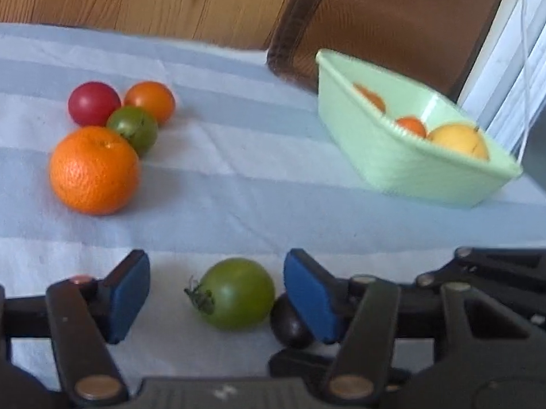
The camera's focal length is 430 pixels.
Is the green tomato seen at x=235, y=295's width under 0.06 m?
yes
Report the depth value at the green tomato seen at x=235, y=295.
roughly 0.147 m
